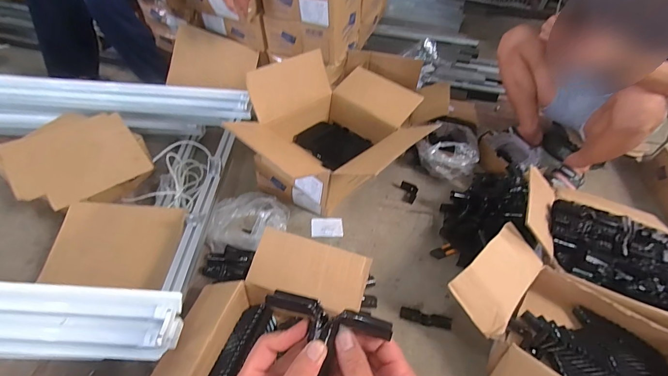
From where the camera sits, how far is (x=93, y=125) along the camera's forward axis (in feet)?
3.565

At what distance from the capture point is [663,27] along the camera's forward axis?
0.860m

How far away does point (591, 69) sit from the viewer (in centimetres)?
105.1

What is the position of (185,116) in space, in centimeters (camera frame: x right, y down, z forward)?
(-51.2, -24.6, 118.9)

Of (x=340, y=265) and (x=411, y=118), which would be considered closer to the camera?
(x=340, y=265)

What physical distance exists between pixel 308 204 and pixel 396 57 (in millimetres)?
732

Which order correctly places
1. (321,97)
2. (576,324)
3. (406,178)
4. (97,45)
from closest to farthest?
(576,324)
(321,97)
(406,178)
(97,45)

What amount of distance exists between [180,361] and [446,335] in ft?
1.983

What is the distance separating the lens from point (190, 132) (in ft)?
4.047

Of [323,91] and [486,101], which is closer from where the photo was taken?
[323,91]

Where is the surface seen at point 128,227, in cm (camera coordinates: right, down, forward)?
(-55.3, 10.6, 92.5)

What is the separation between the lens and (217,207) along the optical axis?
3.386ft

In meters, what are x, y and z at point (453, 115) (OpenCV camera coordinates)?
(0.525, -0.319, 1.509)

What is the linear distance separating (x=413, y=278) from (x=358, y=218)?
0.827 feet

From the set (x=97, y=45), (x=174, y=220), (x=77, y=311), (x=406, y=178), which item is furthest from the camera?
(x=97, y=45)

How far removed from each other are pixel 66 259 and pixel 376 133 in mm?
913

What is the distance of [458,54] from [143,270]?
1.853 m

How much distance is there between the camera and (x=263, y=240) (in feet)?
2.599

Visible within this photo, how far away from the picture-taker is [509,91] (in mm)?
1340

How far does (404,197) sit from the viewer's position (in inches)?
46.06

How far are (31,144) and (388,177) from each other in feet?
3.684

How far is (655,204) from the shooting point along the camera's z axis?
1248 mm

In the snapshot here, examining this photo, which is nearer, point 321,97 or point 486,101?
point 321,97
